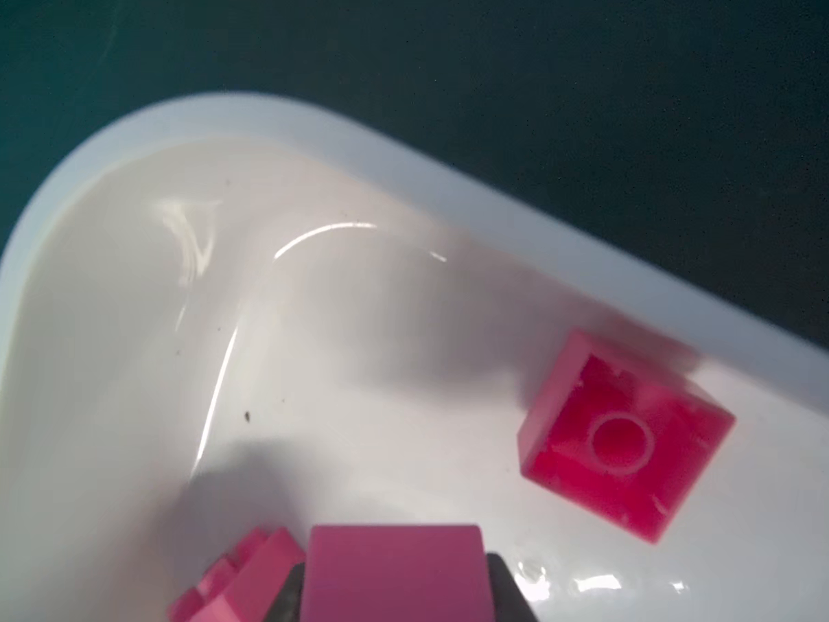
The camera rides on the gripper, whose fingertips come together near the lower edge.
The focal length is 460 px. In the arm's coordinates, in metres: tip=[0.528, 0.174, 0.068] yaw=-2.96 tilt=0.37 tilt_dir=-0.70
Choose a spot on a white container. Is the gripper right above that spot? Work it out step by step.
White container: pixel (279, 320)
Spot straight below the gripper: (380, 586)
Error right in the image: about -0.039 m
Error up in the image: about 0.043 m
Image right, in the arm's axes = (cos(yaw), sin(yaw)) = (cos(-2.96), sin(-2.96)) = (-0.984, -0.181)
Image up, in the arm's axes = (-sin(yaw), cos(yaw)) = (0.181, -0.984)
Move = error right * image right + error up * image up = -0.039 * (-0.984, -0.181) + 0.043 * (0.181, -0.984) = (0.046, -0.035) m
Target = tip + move = (0.528, 0.174) + (0.046, -0.035) = (0.574, 0.139) m
Length of the move = sqrt(0.046^2 + (-0.035)^2) = 0.058 m
Lined up (within 0.02 m)? 0.058 >= 0.02, so no
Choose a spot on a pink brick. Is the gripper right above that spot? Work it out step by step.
Pink brick: pixel (622, 431)
Spot straight below the gripper: (380, 586)
Error right in the image: about 0.049 m
Error up in the image: about 0.027 m
Image right, in the arm's axes = (cos(yaw), sin(yaw)) = (cos(-2.96), sin(-2.96)) = (-0.984, -0.181)
Image up, in the arm's axes = (-sin(yaw), cos(yaw)) = (0.181, -0.984)
Move = error right * image right + error up * image up = 0.049 * (-0.984, -0.181) + 0.027 * (0.181, -0.984) = (-0.043, -0.035) m
Target = tip + move = (0.528, 0.174) + (-0.043, -0.035) = (0.485, 0.139) m
Length of the move = sqrt((-0.043)^2 + (-0.035)^2) = 0.055 m
Lined up (within 0.02 m)? 0.055 >= 0.02, so no
